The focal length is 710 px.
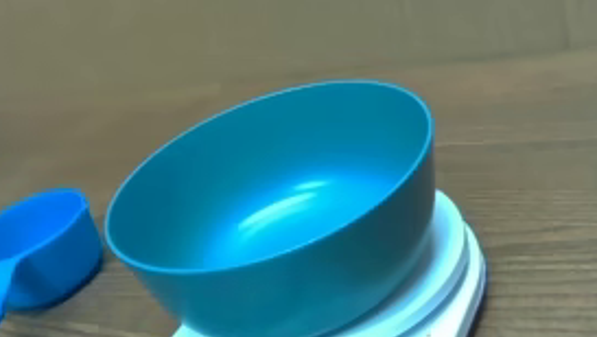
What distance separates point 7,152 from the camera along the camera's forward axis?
0.819m

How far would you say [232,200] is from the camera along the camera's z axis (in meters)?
0.427

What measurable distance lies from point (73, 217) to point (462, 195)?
26.5 centimetres

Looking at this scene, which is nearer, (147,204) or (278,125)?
(147,204)

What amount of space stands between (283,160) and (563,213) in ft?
0.556

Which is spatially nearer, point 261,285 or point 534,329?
point 261,285

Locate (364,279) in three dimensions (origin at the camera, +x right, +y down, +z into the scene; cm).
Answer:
(2.8, 4.7, 30.6)

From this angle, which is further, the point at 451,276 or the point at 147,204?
the point at 147,204

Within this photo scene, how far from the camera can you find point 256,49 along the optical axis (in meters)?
0.762

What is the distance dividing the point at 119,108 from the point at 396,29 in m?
0.353

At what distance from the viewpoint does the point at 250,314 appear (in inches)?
11.90

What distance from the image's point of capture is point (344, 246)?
0.289 metres

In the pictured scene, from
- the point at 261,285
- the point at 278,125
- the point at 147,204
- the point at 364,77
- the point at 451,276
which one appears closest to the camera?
the point at 261,285

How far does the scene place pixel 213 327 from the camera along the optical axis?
319 mm

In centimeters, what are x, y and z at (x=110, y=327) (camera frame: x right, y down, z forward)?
(-11.8, 9.9, 46.0)

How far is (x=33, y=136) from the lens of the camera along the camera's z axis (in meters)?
0.837

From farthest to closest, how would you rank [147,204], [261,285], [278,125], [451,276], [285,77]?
1. [285,77]
2. [278,125]
3. [147,204]
4. [451,276]
5. [261,285]

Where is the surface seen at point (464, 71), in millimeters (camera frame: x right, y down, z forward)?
(151, -88, 632)

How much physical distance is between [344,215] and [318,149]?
0.045 m

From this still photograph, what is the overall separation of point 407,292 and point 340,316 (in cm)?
4.0

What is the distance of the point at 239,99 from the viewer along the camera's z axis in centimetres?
74.4

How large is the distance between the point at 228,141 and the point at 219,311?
0.468ft

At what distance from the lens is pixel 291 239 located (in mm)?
407
